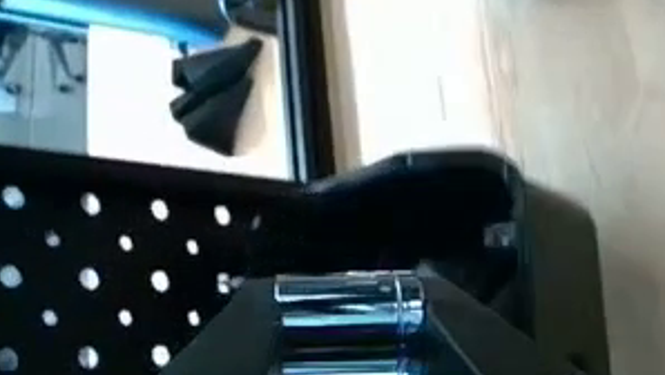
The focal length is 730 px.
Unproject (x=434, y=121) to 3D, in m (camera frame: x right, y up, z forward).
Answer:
(0.047, 0.031, 0.344)

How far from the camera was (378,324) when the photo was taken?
4.04 inches

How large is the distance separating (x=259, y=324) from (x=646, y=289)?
198 mm

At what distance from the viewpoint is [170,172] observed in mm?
249

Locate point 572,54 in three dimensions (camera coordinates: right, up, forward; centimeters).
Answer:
(9.1, 5.0, 28.0)

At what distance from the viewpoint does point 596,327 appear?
0.650 feet

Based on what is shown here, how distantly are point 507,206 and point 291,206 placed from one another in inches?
3.40

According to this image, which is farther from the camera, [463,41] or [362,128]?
[362,128]

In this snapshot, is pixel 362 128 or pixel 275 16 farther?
pixel 275 16

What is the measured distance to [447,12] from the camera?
34.3cm

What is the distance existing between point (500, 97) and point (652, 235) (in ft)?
0.30

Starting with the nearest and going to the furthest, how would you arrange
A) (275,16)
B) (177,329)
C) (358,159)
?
(177,329)
(358,159)
(275,16)

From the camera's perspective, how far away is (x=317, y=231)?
0.861 feet

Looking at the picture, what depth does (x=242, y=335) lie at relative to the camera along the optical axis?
0.273 ft

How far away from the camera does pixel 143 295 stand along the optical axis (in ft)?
0.79

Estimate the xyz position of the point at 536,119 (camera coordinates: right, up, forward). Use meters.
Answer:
(0.081, 0.027, 0.292)

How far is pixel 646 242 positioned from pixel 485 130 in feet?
0.29

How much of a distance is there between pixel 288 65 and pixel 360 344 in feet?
1.10

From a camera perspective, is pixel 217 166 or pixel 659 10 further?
pixel 217 166

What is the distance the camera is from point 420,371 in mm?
97

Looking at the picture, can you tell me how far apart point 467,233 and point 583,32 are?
0.10 metres

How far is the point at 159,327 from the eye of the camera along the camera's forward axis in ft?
0.80

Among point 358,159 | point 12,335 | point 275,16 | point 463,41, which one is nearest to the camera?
point 12,335
